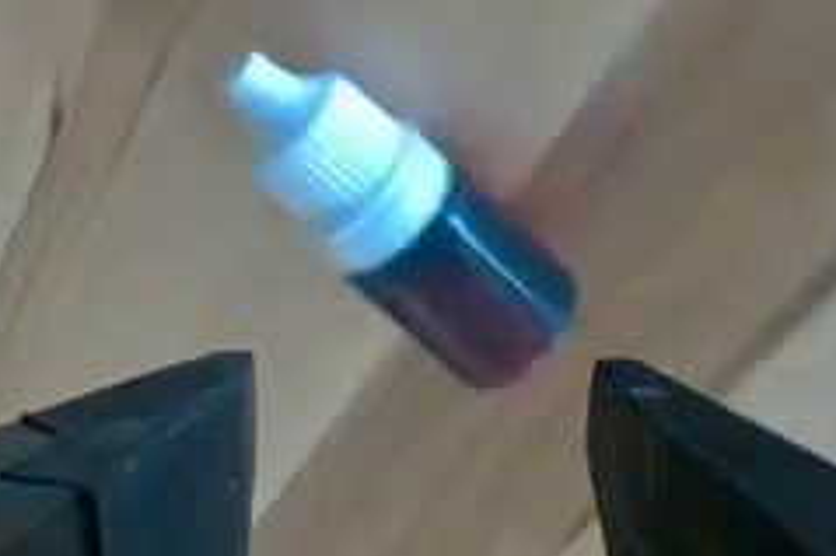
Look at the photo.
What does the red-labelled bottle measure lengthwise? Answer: I make the red-labelled bottle about 4.7 cm.
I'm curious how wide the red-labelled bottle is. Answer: Looks like 1.6 cm.
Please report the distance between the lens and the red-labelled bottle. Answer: I'd estimate 12.3 cm.
